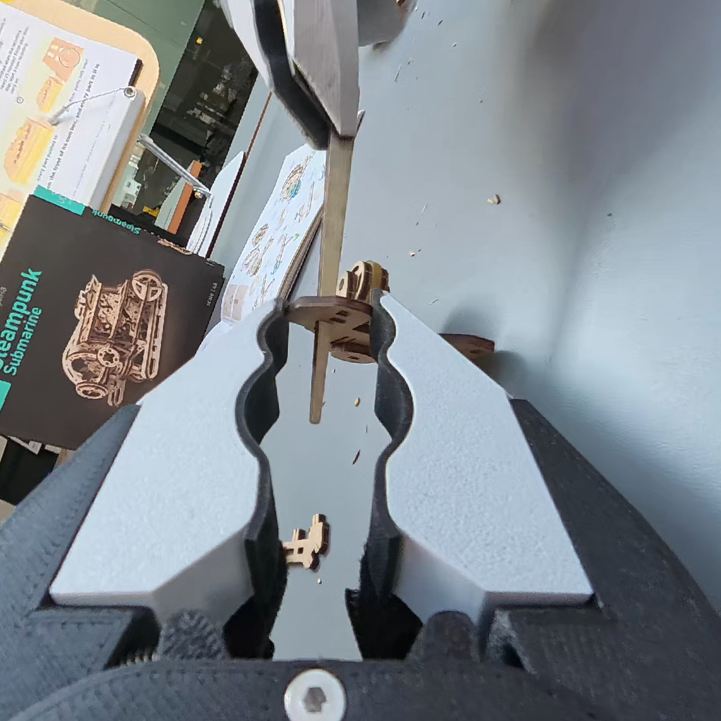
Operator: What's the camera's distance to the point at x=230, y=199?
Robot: 0.59 meters.
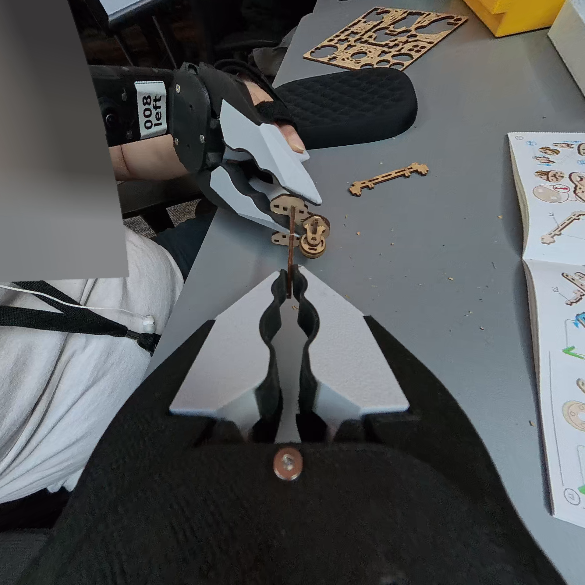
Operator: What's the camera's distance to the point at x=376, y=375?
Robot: 0.07 meters.
